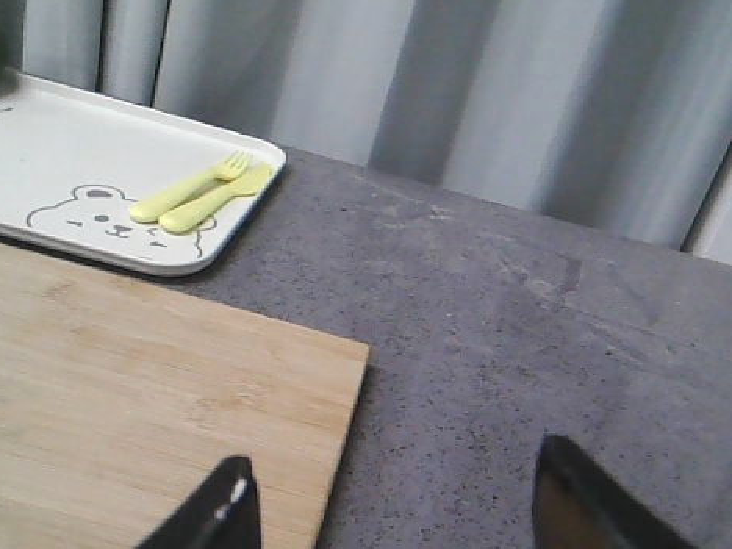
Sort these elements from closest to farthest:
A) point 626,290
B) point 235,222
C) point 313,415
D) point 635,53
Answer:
point 313,415
point 235,222
point 626,290
point 635,53

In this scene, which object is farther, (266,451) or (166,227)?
(166,227)

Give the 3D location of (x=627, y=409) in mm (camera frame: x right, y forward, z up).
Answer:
(165, 481, -85)

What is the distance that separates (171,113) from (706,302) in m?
0.54

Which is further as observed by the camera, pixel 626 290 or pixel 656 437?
pixel 626 290

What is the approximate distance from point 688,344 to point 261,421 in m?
0.36

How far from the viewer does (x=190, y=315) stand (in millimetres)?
436

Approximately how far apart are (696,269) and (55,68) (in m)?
0.65

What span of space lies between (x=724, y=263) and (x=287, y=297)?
46.0 centimetres

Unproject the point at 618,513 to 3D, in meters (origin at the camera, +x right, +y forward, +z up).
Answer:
(0.029, 0.087, -0.027)

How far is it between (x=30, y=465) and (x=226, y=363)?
0.363 ft

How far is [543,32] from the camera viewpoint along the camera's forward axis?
70.5 cm

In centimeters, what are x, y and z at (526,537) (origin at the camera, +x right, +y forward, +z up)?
(7.6, 36.2, -12.5)

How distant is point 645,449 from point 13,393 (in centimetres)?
33.8

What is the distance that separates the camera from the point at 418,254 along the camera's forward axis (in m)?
0.61

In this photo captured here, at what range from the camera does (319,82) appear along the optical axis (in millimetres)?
767

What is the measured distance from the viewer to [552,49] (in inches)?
27.96

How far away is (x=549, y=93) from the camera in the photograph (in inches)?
28.64

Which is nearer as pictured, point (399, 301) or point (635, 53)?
point (399, 301)

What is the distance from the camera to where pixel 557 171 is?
75.8 centimetres

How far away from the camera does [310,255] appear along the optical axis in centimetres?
57.1

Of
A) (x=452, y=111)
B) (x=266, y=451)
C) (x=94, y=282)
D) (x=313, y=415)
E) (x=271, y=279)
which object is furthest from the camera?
(x=452, y=111)

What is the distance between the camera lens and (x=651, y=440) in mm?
456
